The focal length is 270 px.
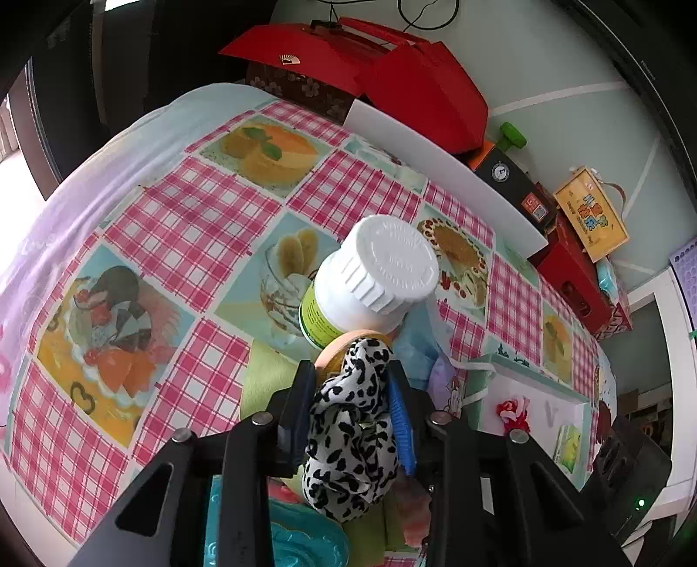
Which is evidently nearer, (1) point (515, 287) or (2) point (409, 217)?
(2) point (409, 217)

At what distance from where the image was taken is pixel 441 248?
0.288 m

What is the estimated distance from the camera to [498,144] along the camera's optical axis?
48.9 cm

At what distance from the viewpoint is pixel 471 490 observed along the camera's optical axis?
0.154ft

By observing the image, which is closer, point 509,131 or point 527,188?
point 527,188

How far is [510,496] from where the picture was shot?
0.046 metres

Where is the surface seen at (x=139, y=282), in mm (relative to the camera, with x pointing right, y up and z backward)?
(-156, 13, -156)

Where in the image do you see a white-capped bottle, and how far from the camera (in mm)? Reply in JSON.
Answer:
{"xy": [375, 279], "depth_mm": 114}

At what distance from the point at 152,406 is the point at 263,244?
6.04 inches

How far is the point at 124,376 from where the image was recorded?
0.429 feet

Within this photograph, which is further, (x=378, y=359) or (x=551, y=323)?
(x=551, y=323)

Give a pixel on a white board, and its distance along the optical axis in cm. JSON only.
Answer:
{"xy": [449, 175], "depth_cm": 36.1}

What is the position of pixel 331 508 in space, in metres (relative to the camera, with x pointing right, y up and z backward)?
(-0.007, -0.089, -0.089)

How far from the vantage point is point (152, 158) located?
19.3 cm

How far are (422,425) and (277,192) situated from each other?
0.231 m

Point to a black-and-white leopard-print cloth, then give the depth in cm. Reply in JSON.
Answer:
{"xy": [349, 436], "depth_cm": 9.5}

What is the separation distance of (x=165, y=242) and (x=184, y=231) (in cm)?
1.9

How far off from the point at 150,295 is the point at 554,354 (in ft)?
1.604

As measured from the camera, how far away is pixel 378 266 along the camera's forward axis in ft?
0.384

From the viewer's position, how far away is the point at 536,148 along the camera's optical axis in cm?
46.4
